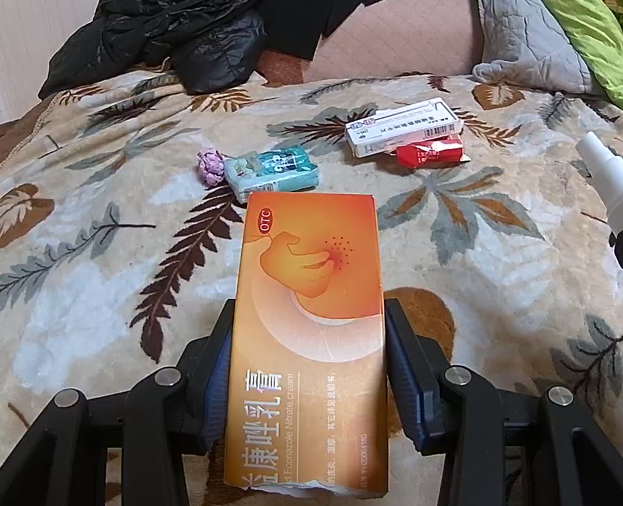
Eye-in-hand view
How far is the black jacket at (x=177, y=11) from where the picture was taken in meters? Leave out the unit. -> 0.470
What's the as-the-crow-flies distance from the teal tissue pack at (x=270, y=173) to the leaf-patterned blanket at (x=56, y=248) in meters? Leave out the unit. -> 0.203
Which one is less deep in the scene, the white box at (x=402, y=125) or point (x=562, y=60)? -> white box at (x=402, y=125)
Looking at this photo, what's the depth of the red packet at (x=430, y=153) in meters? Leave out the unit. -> 0.299
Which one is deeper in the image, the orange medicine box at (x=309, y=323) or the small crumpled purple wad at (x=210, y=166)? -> small crumpled purple wad
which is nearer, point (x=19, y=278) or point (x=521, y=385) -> point (x=521, y=385)
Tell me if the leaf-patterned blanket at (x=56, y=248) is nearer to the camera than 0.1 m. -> No
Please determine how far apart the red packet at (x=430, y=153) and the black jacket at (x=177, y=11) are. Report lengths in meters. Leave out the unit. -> 0.495
